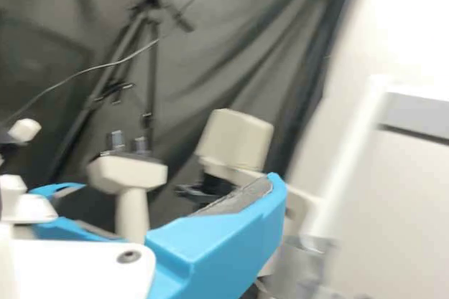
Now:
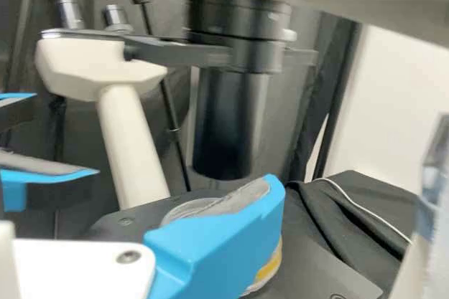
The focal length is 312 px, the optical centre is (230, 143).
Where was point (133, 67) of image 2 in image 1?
[147, 177]
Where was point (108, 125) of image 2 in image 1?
[125, 213]
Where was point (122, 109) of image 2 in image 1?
[136, 204]
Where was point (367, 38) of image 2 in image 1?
[297, 173]
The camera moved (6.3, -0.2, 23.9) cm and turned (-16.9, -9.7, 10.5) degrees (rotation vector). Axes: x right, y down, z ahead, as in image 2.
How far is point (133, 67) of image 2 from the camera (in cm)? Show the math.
Same point in image 1: (147, 177)
Lens distortion: small
With the camera's turn undone = (147, 177) rotated by (16.9, 9.7, -10.5) degrees = (200, 94)
Parallax in x = 200 - 133 = 67 px
Pixels from centre = 200 - 230 = -30 px
Depth = (focal length * move right - pixels from centre * move ahead) / parallax = (312 * 6.3 - (-30) * 23.9) / 67 = (1965.6 - (-717)) / 67 = 2682.6 / 67 = 40.0 cm
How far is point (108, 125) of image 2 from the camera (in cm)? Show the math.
Same point in image 1: (125, 213)
Lens distortion: small
With the camera's turn undone = (125, 213) rotated by (16.9, 9.7, -10.5) degrees = (188, 131)
Parallax in x = 188 - 108 = 80 px
Pixels from centre = 188 - 230 = -42 px
Depth = (focal length * move right - pixels from centre * move ahead) / parallax = (312 * 6.3 - (-42) * 23.9) / 80 = (1965.6 - (-1003.8)) / 80 = 2969.4 / 80 = 37.1 cm
